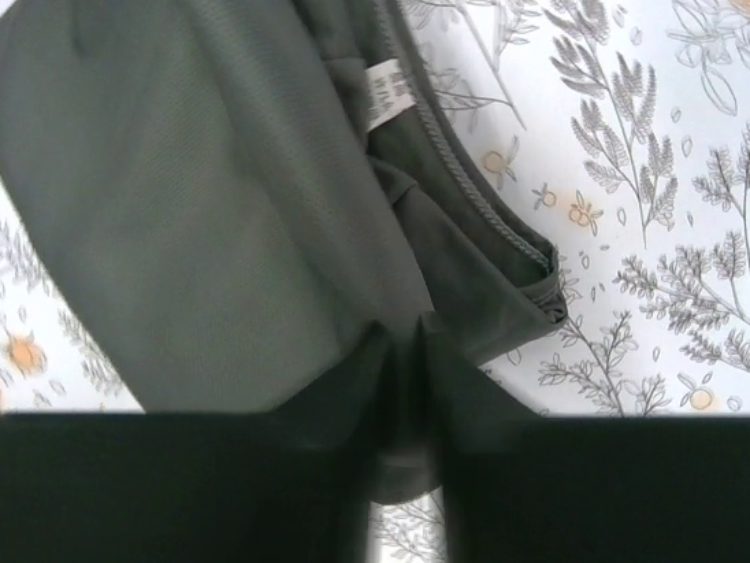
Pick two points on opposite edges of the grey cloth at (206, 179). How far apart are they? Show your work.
True size ≈ 17.3 cm
Endpoints: (46, 265), (422, 64)
Size in pixels = √((422 − 46)² + (265 − 64)²) = 426 px
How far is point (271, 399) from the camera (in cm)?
20.6
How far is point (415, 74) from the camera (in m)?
0.220
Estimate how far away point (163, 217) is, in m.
0.196
